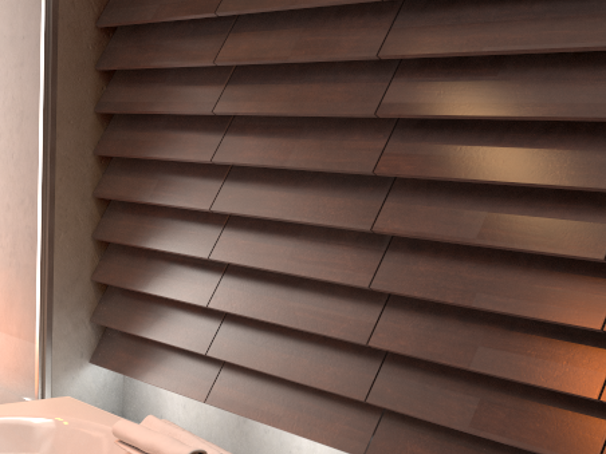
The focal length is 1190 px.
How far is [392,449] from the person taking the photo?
152 inches

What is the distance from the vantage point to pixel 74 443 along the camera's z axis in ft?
10.3

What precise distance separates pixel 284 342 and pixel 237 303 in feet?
0.91

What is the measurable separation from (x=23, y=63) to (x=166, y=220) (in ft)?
3.10

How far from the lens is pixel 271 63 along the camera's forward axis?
4516 mm

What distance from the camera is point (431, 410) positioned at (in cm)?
370

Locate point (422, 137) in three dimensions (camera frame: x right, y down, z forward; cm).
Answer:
(38, -29, 378)

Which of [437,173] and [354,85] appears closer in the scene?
[437,173]

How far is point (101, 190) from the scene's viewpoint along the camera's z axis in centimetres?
542

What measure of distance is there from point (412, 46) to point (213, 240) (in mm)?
1365

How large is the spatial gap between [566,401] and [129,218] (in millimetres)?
2542

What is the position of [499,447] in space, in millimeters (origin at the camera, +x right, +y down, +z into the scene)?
(591, 668, 3552)

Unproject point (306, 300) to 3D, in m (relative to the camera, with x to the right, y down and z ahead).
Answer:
(0.01, 0.26, 4.28)

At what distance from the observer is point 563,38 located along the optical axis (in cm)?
323

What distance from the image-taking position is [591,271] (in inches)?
128

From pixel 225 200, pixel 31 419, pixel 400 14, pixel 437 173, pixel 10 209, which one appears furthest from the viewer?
pixel 10 209

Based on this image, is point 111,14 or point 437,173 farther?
point 111,14

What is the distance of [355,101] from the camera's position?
3.98m

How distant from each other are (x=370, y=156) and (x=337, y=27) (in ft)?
1.65

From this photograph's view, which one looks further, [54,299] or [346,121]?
[54,299]

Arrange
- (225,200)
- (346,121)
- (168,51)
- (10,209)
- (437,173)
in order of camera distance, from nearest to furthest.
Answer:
(437,173) < (346,121) < (225,200) < (168,51) < (10,209)

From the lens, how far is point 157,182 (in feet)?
16.7

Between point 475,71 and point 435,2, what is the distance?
0.32m
